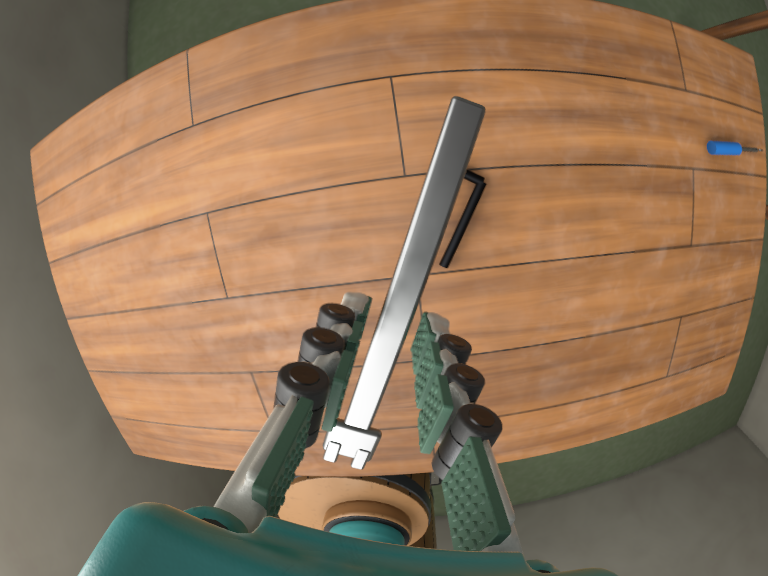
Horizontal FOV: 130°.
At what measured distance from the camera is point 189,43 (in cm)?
94.3

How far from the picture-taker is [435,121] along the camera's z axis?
0.350 meters

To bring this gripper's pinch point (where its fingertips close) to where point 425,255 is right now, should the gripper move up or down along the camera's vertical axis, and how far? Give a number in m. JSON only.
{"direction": "up", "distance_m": 0.038}

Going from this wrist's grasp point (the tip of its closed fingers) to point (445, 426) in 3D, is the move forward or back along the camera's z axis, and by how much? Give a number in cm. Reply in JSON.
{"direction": "back", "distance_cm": 4.2}

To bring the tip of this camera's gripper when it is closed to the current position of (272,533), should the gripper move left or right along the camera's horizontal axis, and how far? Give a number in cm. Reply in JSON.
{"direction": "left", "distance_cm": 1.9}

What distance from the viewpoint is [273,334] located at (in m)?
0.448

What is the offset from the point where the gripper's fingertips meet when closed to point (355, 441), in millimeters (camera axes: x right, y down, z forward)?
(-20, 66, 37)

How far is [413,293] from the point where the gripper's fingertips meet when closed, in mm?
25

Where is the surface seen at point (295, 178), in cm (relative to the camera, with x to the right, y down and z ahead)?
(-10.5, -13.0, 37.9)

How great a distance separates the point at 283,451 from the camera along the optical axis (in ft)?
0.210

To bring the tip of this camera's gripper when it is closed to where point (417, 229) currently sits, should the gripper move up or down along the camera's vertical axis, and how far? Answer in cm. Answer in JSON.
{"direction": "up", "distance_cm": 4.9}

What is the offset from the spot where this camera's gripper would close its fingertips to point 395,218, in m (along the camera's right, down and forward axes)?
(0.010, -0.105, 0.242)

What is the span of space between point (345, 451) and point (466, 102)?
0.197 meters

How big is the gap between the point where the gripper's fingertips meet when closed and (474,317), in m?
0.300

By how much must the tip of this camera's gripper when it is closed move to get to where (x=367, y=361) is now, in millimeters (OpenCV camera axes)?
(-11, 13, 21)

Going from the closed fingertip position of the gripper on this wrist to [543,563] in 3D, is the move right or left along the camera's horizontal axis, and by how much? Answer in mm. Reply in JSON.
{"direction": "right", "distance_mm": 29}

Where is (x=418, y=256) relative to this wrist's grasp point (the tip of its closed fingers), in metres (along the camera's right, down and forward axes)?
(0.012, -0.038, 0.002)

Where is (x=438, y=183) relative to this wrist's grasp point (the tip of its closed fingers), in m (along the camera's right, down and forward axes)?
(0.020, -0.068, -0.009)
